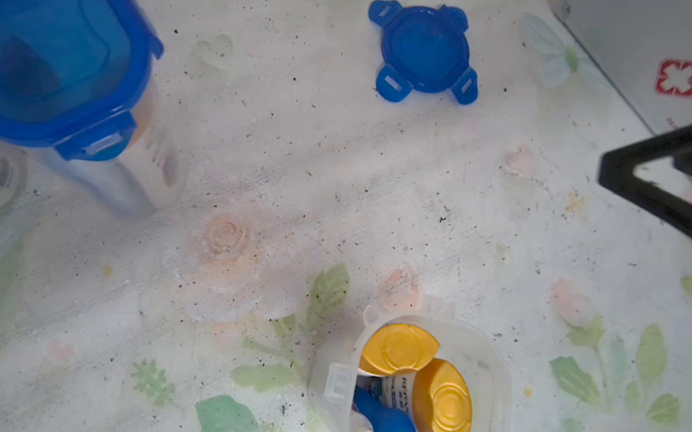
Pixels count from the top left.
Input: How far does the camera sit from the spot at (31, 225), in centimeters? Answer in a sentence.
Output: The camera sees the spot at (31, 225) at a depth of 26.8 centimetres.
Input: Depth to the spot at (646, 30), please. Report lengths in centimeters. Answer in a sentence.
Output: Along the camera's viewing axis, the spot at (646, 30) is 39.4 centimetres out.
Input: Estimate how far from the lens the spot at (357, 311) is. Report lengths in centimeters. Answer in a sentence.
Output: Along the camera's viewing axis, the spot at (357, 311) is 30.7 centimetres out.
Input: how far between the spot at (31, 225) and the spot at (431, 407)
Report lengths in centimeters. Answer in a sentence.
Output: The segment joining the spot at (31, 225) and the spot at (431, 407) has a length of 29.7 centimetres.
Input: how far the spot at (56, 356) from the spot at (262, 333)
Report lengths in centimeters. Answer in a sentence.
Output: The segment joining the spot at (56, 356) and the spot at (262, 333) has a length of 14.2 centimetres.
